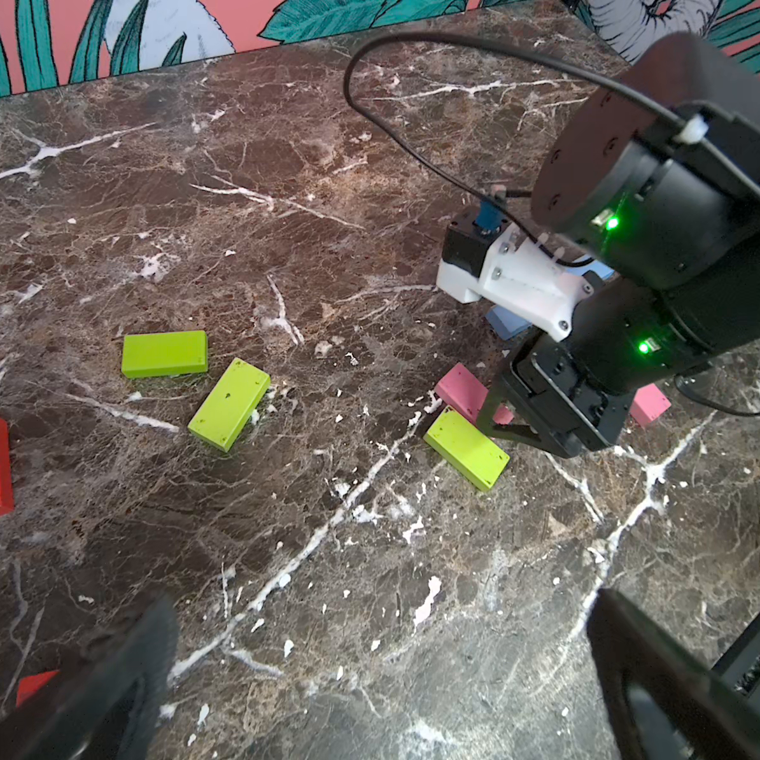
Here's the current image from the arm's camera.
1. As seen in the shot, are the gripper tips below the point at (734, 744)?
no
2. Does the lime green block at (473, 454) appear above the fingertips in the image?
yes
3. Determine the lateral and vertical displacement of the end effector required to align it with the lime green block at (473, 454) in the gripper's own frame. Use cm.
7.1 cm right and 11.1 cm down
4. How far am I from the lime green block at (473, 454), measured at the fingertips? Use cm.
23.8 cm
